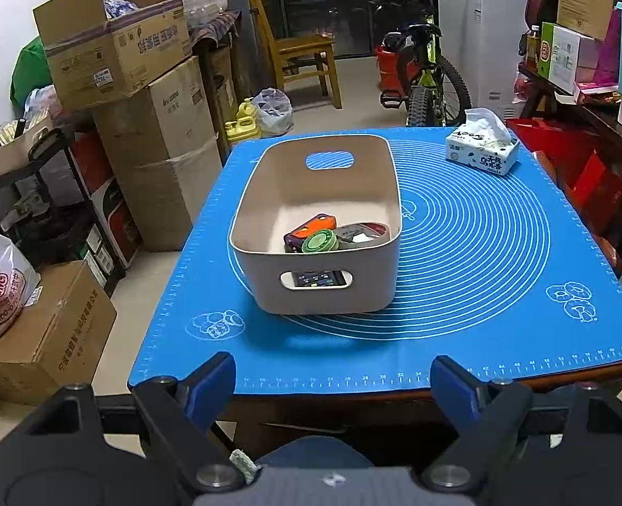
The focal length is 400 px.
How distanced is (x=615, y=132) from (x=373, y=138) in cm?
75.8

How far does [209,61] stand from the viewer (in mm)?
1398

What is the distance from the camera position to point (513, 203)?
0.633 meters

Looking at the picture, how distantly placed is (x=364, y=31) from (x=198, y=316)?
130.36 inches

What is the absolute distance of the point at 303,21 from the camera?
3.018 meters

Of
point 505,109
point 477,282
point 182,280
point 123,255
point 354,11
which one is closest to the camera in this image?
point 477,282

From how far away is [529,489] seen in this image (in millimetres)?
48

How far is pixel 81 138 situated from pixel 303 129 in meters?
1.295

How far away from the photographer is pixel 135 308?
1.236 meters

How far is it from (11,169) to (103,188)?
1.268ft

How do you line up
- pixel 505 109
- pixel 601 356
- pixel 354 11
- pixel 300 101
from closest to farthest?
pixel 601 356 → pixel 505 109 → pixel 300 101 → pixel 354 11

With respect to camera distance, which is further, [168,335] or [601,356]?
[168,335]

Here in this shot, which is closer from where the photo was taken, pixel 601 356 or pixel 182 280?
pixel 601 356

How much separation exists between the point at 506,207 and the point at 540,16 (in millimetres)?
1122

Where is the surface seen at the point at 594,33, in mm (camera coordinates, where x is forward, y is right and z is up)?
(866, 875, 710)

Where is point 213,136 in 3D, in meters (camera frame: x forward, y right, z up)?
(1.504, -0.393, 0.462)

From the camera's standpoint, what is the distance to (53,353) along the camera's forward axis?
873mm

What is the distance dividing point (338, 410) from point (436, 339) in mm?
143

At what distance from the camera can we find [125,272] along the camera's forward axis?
1379 mm

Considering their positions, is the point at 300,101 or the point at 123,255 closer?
the point at 123,255

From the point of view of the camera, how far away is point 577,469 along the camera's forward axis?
4.9cm

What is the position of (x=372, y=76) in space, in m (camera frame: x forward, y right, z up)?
(2.770, 0.448, 1.336)

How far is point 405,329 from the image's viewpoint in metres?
0.468
